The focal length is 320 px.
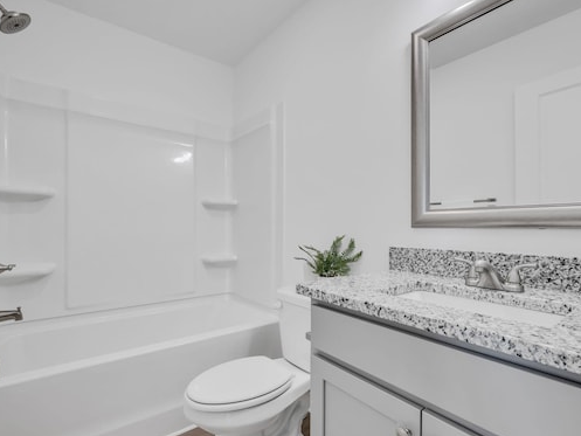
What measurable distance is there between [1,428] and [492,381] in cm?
169

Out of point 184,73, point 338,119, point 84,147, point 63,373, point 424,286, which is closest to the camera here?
point 424,286

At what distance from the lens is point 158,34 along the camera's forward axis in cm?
234

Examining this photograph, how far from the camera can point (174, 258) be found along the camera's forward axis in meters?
2.48

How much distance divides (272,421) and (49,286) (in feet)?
5.36

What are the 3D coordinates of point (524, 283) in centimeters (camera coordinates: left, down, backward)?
(-74, 21, -102)

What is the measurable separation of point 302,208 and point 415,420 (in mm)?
1442

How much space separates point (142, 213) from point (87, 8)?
1357mm

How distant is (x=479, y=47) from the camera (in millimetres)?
1189

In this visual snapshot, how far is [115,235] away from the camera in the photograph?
223 cm

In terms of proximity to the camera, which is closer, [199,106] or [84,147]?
[84,147]

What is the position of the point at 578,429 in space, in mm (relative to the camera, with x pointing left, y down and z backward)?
(-429, 315, -482)

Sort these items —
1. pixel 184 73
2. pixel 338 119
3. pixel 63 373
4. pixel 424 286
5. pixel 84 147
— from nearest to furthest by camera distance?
pixel 424 286 < pixel 63 373 < pixel 338 119 < pixel 84 147 < pixel 184 73

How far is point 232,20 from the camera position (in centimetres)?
218

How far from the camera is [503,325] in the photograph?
0.60m

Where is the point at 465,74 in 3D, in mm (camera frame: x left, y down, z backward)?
(-660, -542, -1224)

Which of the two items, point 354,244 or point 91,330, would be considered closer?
point 354,244

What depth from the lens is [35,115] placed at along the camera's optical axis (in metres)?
1.97

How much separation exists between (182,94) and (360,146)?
5.42 ft

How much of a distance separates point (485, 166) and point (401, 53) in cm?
65

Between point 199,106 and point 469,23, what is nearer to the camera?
point 469,23

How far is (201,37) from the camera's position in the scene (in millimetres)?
2371

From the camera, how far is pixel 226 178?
279 centimetres
